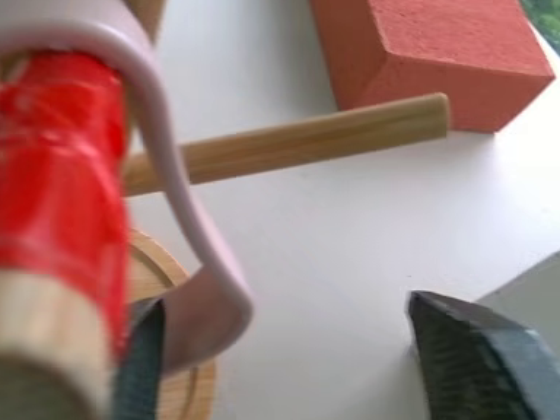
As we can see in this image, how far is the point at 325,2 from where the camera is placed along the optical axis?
360mm

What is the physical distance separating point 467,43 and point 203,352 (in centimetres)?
26.3

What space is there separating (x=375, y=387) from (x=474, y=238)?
12.1cm

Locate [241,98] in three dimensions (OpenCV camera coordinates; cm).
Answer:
(-2.1, -6.0, 31.2)

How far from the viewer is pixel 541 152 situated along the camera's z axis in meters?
0.39

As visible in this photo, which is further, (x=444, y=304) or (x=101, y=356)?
(x=444, y=304)

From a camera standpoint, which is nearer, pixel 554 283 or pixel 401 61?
pixel 554 283

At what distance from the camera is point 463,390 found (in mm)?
77

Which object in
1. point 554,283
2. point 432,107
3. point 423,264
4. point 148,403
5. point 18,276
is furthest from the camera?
point 423,264

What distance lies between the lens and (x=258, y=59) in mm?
335

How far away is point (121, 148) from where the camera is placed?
0.06 meters

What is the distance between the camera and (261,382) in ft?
0.71

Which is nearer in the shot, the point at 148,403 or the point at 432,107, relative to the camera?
the point at 148,403

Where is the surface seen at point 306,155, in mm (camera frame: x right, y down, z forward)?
(6, -12, 129)

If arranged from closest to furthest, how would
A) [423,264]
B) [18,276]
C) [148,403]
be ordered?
[18,276] → [148,403] → [423,264]

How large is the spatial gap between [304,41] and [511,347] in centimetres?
30.9

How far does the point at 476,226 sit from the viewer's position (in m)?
0.33

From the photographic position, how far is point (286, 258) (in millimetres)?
260

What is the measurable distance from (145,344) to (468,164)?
299 mm

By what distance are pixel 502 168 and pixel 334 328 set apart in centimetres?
17.9

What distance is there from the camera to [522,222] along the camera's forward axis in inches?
13.51

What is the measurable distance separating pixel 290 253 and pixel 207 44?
0.450 ft

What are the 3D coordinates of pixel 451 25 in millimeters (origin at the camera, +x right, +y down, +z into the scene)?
(92, -99, 326)
